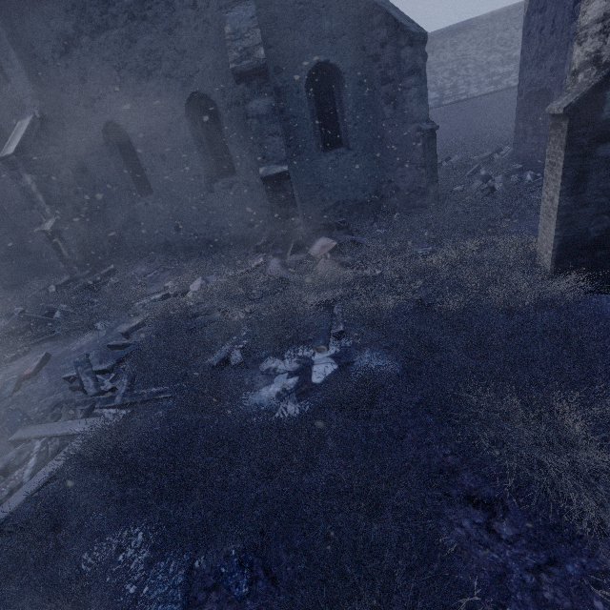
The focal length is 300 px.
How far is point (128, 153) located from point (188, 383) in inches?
319

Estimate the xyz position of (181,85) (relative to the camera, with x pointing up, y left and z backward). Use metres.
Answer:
(5.10, 2.86, -7.08)

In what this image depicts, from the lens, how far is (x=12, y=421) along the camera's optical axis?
4.11m

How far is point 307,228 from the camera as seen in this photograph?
24.8 ft

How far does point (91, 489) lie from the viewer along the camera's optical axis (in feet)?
8.71

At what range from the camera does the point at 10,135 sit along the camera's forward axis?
8031mm

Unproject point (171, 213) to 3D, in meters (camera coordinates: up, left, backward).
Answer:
(2.71, 3.94, -8.98)

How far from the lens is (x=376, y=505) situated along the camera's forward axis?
2223mm

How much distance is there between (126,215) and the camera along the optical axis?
9.56 meters

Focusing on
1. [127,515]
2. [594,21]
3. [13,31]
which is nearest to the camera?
[127,515]

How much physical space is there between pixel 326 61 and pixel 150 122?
15.1ft

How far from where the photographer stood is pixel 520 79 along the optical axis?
10.6m

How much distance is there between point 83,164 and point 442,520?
1168 cm

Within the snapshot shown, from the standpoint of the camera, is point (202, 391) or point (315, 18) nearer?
point (202, 391)

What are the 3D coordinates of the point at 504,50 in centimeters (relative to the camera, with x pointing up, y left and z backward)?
(2167, -1697, -2592)

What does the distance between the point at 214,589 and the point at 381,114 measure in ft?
29.8

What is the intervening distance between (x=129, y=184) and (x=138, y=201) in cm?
52

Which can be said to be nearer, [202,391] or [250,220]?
[202,391]

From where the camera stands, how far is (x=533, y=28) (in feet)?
30.5

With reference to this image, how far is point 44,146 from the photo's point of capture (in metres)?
8.16

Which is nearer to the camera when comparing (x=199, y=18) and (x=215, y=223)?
(x=199, y=18)

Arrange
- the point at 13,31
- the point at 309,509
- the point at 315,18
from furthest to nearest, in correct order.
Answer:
the point at 13,31, the point at 315,18, the point at 309,509

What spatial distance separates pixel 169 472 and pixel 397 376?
2398 mm
